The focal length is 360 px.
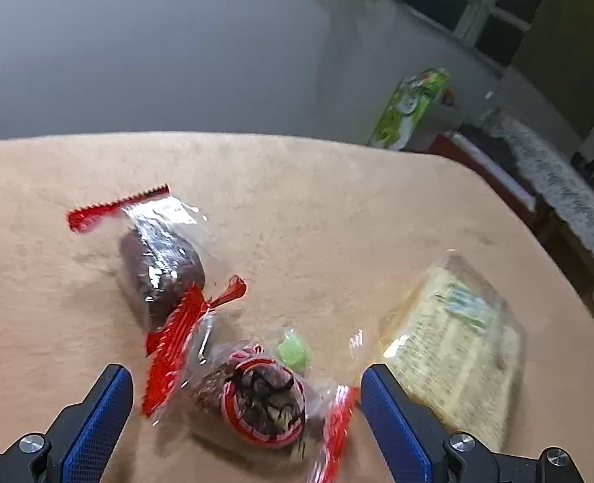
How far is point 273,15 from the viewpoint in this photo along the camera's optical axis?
0.604 metres

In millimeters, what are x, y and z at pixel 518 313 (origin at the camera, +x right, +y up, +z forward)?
(197, -57, 274)

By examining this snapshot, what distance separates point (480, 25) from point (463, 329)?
2.259m

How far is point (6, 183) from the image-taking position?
16.4cm

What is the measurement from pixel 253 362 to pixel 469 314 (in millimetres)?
119

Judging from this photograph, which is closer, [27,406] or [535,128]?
[27,406]

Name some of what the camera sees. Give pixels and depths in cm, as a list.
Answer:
- red-trimmed snack bag [254, 400]: 11.3 cm

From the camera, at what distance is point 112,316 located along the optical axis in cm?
14.0

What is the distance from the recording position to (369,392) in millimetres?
106

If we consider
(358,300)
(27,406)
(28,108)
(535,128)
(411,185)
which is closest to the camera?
(27,406)

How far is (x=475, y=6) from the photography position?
1616mm

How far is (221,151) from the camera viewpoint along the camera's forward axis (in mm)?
266

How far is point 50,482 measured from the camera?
0.169 ft

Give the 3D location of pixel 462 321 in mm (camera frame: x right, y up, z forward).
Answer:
(84, -38, 167)

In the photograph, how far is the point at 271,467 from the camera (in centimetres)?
12.0

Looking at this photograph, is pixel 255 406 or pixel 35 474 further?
pixel 255 406

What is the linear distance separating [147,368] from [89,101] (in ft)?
1.959

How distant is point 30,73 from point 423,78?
0.880m
